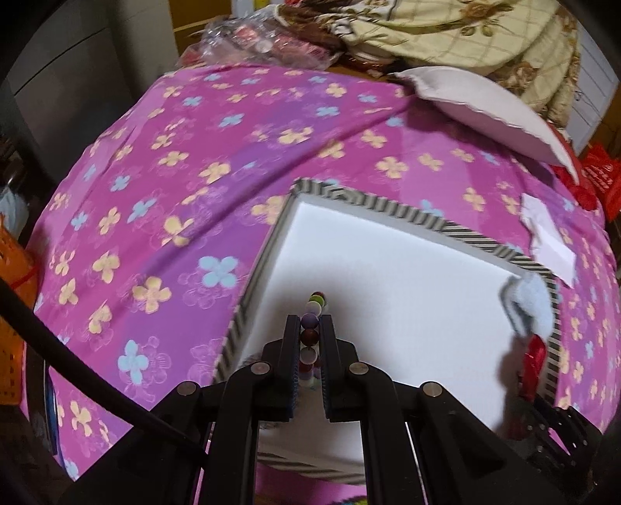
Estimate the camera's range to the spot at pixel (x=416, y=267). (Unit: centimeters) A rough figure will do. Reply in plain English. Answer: Around 21 cm.
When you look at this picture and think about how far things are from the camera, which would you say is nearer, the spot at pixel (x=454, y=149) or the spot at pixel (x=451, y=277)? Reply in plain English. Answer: The spot at pixel (x=451, y=277) is closer to the camera.
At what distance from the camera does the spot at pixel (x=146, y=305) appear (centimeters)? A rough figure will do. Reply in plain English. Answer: 19 cm from the camera.
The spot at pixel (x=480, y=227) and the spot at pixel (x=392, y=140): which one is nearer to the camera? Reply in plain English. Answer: Looks like the spot at pixel (x=480, y=227).
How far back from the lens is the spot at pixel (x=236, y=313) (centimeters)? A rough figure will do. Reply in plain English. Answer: About 15 cm.
